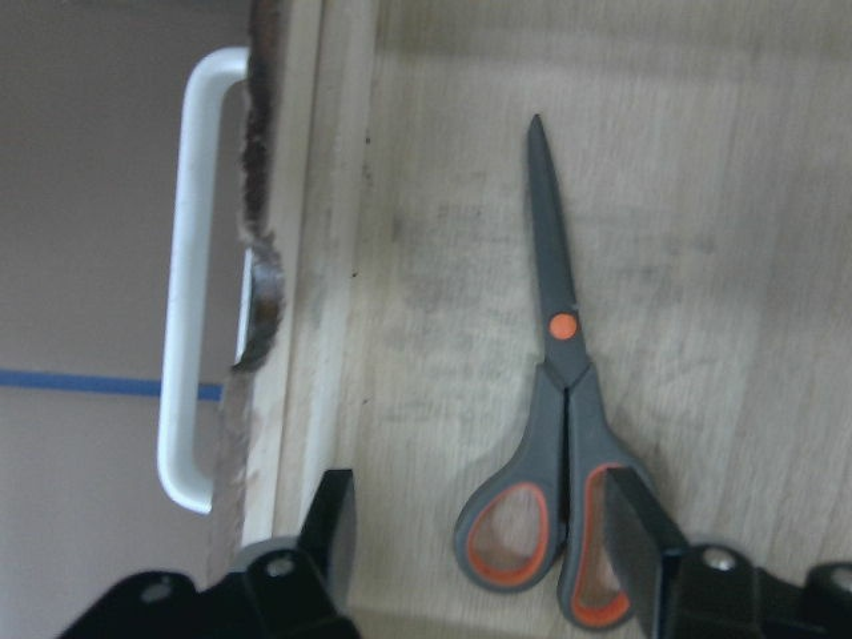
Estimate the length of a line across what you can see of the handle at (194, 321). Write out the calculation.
True span ≈ 15.7 cm
Opposite edges: (180, 504), (217, 51)
Span in pixels = √((217 − 180)² + (504 − 51)²) = 455 px
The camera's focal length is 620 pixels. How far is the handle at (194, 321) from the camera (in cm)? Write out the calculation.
Depth = focal length × true span ÷ span in pixels = 620 × 15.7 ÷ 455 = 21.4 cm
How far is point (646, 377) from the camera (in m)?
0.23
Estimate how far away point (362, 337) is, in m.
0.24
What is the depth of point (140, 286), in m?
0.36
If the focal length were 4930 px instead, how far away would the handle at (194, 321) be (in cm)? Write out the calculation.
Depth = focal length × true span ÷ span in pixels = 4930 × 15.7 ÷ 455 = 170.1 cm
